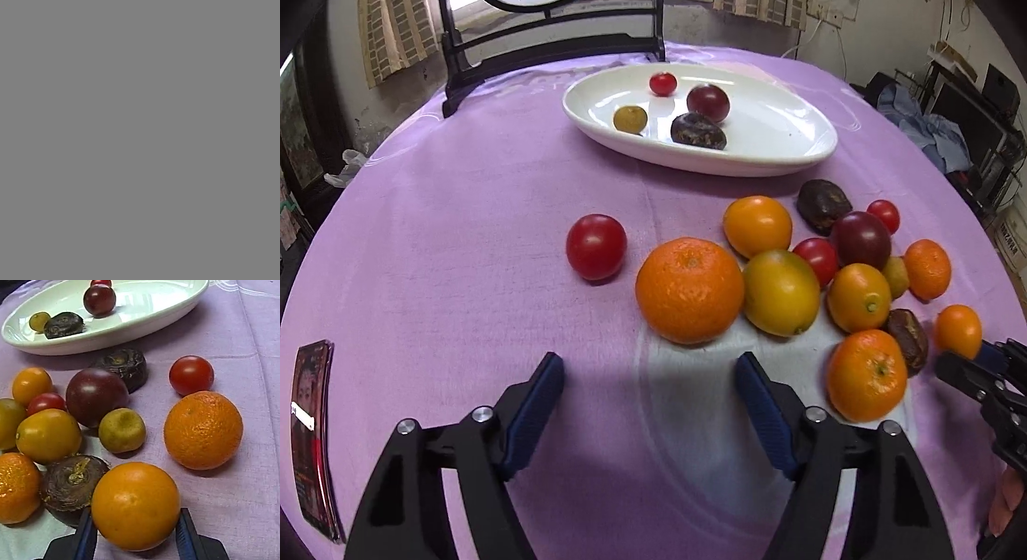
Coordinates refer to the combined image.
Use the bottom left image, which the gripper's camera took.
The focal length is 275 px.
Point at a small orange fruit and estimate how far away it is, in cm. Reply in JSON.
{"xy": [135, 505], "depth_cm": 10.0}
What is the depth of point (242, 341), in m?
0.221
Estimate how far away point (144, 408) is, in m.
0.194
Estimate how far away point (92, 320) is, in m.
0.298
